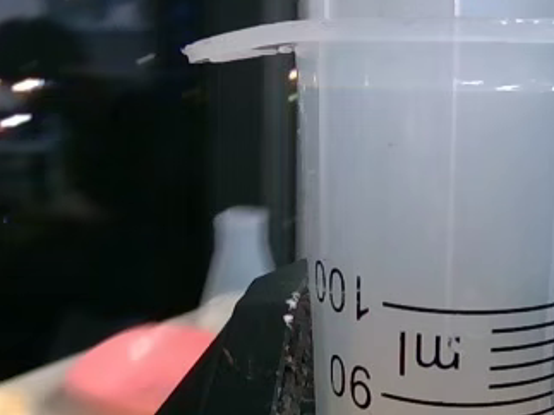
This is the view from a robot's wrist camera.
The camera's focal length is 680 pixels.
camera-to-surface at (318, 227) distance (millimeters): 81
camera-to-surface at (266, 324) distance (millimeters): 80
camera-to-surface at (170, 402) distance (millimeters): 70
